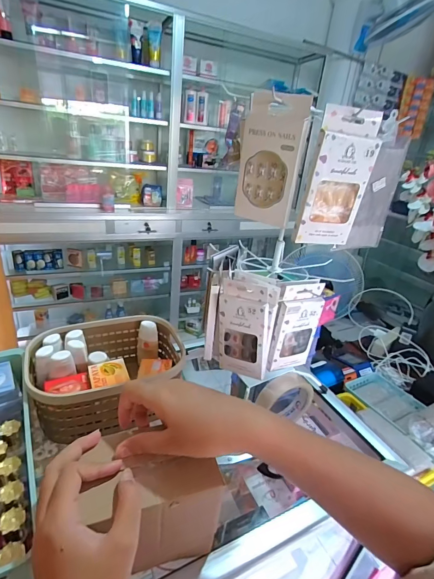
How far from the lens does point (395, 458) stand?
47.9 centimetres

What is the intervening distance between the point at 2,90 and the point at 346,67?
195.6 centimetres

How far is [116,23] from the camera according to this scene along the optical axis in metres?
1.519

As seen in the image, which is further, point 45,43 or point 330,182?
point 45,43

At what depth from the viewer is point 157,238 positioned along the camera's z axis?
5.953ft

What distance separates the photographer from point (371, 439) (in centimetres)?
50.6

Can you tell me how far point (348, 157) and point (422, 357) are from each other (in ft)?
3.118

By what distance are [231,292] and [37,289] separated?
1.612 m

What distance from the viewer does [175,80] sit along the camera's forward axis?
5.358 feet

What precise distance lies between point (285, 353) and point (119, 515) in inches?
12.09

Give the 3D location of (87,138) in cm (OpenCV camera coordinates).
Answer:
(-65.5, -76.7, 164.7)

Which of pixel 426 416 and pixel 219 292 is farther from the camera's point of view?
pixel 426 416

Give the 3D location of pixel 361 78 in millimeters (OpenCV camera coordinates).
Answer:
(931, -1358, 2087)

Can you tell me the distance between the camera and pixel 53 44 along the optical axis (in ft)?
5.198

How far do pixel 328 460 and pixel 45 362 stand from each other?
39.8 centimetres

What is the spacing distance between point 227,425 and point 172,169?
1725mm

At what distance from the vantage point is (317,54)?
195.6 cm

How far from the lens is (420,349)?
1041 millimetres

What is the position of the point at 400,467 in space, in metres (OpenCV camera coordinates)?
(0.271, 0.262, 0.479)

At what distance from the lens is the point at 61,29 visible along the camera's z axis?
154.1cm

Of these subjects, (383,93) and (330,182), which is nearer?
(330,182)

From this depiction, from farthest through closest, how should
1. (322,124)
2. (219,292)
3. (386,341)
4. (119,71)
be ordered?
(119,71)
(386,341)
(219,292)
(322,124)

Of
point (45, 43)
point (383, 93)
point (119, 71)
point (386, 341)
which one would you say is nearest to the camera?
point (386, 341)
